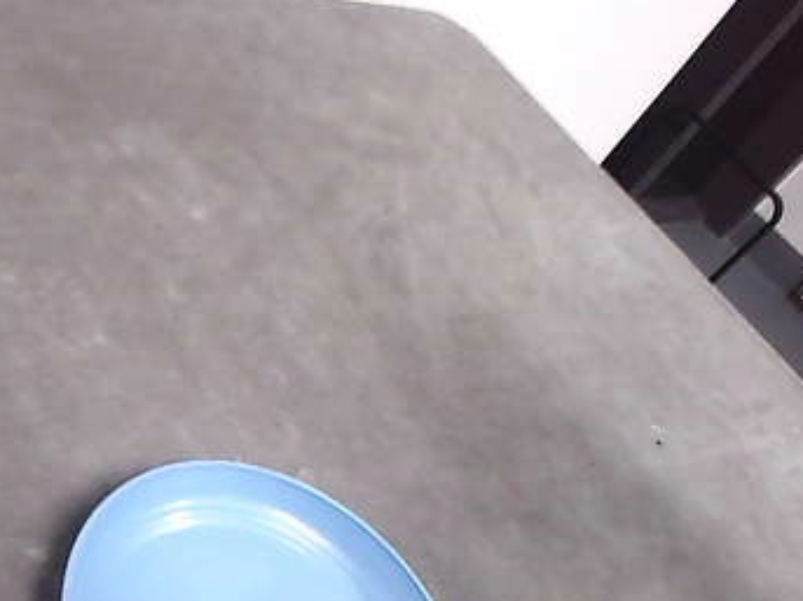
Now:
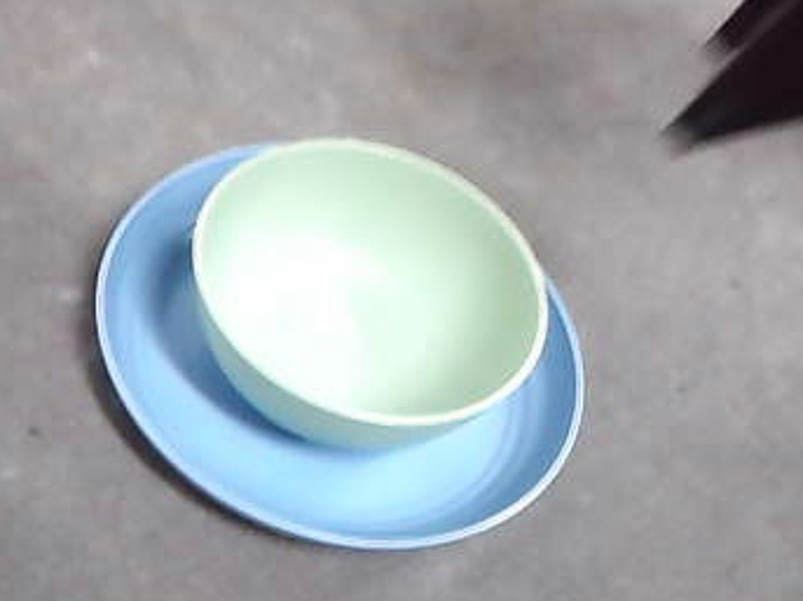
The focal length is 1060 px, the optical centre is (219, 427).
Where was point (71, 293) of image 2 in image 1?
[37, 552]
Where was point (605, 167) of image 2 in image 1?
[510, 552]
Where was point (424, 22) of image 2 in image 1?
[382, 384]
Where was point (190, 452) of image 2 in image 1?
out of view
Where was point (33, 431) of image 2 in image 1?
out of view
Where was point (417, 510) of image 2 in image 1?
out of view
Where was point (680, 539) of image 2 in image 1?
out of view
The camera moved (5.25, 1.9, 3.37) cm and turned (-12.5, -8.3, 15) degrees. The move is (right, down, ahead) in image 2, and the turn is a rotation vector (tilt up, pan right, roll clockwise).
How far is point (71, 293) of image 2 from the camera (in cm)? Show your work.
Match in image 1: (37, 552)
Lens distortion: small
With the camera's turn undone = (37, 552) rotated by (12.5, 8.3, -15) degrees = (199, 344)
Shift in x = 199 - 71 = 128 px
Pixels from centre = 199 - 219 = -20 px
Depth = (focal length * move right - pixels from centre * move ahead) / shift = (1060 * 5.25 - (-20) * 3.37) / 128 = (5565 - (-67.4)) / 128 = 5632.4 / 128 = 44.0 cm
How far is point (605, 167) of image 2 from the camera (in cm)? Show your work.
Match in image 1: (510, 552)
Lens distortion: small
With the camera's turn undone = (510, 552) rotated by (12.5, 8.3, -15) degrees = (678, 217)
Shift in x = 678 - 605 = 73 px
Pixels from centre = 678 - 219 = 459 px
Depth = (focal length * move right - pixels from centre * move ahead) / shift = (1060 * 5.25 - 459 * 3.37) / 73 = (5565 - 1546.83) / 73 = 4018.17 / 73 = 55.0 cm
